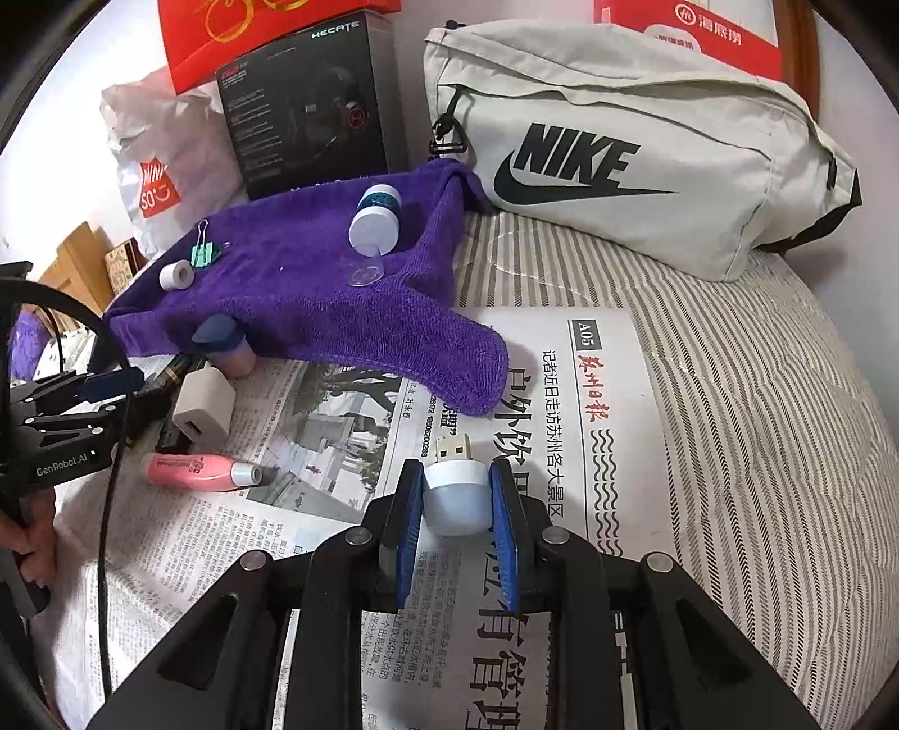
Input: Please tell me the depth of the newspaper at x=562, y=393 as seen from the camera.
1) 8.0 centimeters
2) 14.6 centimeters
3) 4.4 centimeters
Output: 2
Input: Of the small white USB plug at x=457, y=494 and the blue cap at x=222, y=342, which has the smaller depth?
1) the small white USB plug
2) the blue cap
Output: 1
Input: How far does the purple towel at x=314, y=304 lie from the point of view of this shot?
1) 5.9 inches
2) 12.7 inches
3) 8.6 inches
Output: 1
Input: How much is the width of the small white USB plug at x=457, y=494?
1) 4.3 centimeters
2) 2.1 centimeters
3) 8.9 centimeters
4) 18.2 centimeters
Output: 2
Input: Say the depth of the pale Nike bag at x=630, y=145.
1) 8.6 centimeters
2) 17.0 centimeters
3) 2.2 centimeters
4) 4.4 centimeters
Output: 2
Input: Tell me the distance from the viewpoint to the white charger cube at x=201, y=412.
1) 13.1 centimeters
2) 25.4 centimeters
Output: 1
